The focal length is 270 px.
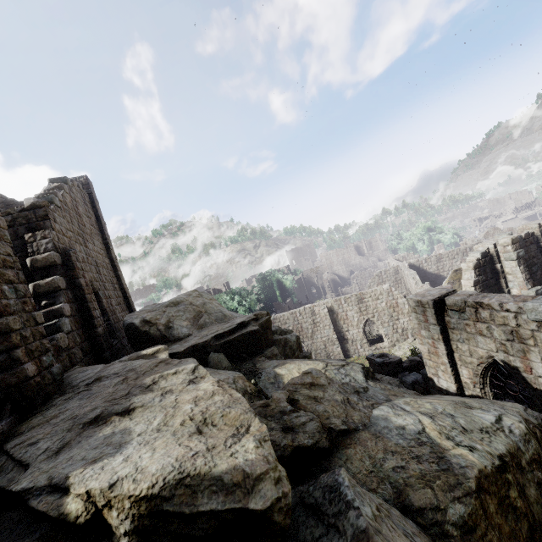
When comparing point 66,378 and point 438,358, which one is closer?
point 66,378

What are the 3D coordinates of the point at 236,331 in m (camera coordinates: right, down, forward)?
(-1.56, 2.75, 12.31)

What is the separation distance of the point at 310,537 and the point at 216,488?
1.41m

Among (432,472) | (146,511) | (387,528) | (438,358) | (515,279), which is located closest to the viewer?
(146,511)

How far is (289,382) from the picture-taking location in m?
6.43

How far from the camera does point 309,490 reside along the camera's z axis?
3.55 meters

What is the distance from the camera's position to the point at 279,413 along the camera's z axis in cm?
561

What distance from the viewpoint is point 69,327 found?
28.0ft

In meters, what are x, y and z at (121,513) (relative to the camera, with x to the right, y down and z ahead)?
(-1.40, 2.27, 2.54)

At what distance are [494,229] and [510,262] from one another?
30000 millimetres

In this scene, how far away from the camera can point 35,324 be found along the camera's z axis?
6.11 meters

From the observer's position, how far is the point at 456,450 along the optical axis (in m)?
4.22

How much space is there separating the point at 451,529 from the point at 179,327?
1078cm

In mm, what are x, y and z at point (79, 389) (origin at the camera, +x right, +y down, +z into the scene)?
(-4040, 2506, 5707)

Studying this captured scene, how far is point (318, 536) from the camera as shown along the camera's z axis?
9.61ft

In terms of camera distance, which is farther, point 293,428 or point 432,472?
point 293,428

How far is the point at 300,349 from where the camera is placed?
54.1ft

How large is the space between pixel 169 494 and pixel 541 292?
21.9 m

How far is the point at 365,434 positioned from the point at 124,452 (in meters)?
4.10

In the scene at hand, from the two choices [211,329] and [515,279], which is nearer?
[211,329]

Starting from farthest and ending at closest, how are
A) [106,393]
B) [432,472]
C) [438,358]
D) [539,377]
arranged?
1. [438,358]
2. [539,377]
3. [106,393]
4. [432,472]

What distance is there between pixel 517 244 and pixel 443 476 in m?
18.6

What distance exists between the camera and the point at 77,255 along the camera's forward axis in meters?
10.9
